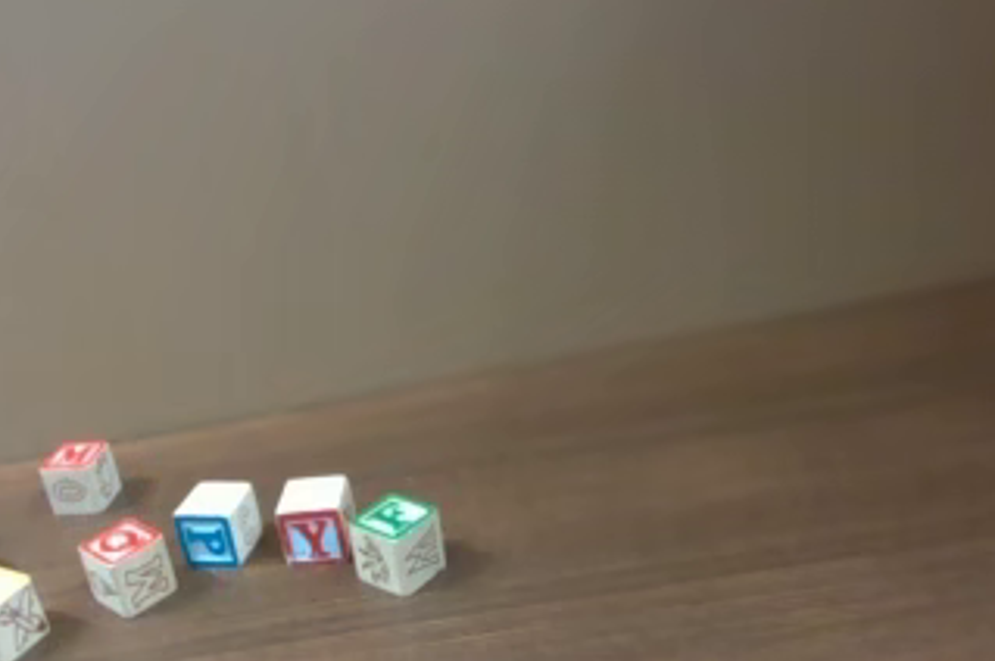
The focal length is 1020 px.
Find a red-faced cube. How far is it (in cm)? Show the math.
Position in the image: (316, 503)
Edges: (315, 478), (315, 562)
Size in the image = 562 - 478 = 84 px
Physical size ≈ 3.9 cm
Depth = focal length * physical size / size in the image = 1020 * 3.9 / 84 = 47.4 cm
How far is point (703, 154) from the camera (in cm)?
58.9
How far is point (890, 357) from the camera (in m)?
0.561
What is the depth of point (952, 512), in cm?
42.3
